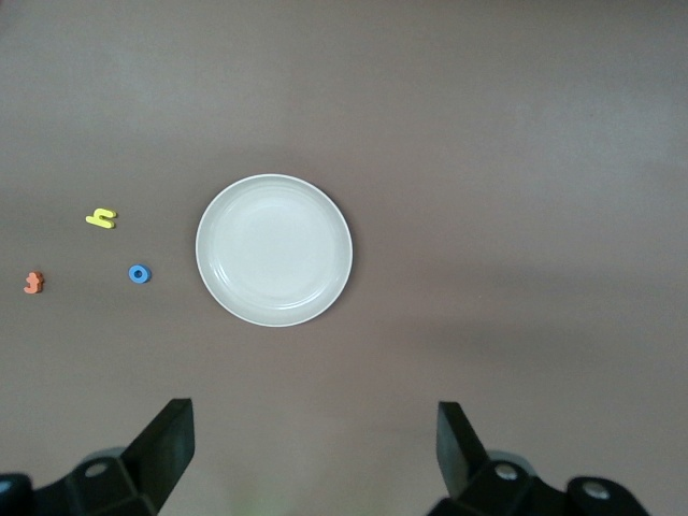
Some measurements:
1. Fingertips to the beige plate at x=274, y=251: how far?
about 40.2 centimetres
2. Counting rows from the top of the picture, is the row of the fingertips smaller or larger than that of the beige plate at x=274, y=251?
larger
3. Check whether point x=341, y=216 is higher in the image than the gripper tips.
yes
